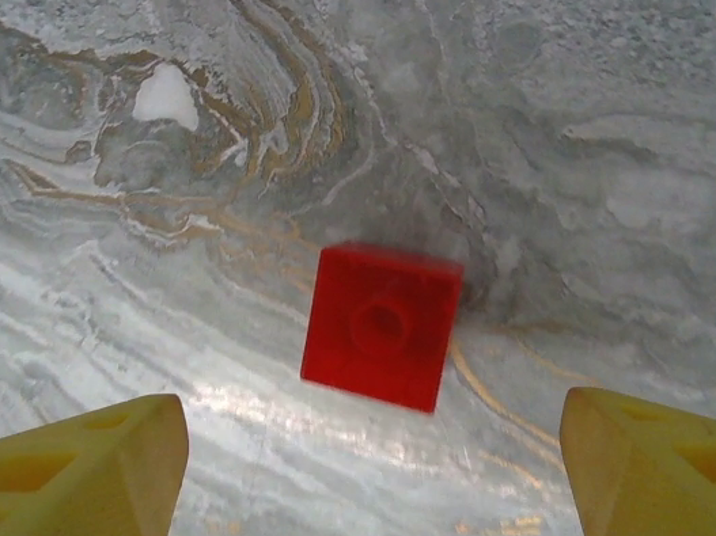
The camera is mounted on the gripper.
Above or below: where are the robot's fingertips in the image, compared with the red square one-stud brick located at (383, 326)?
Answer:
below
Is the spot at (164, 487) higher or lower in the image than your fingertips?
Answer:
lower
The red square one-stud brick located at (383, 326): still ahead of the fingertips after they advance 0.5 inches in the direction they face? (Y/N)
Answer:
Y
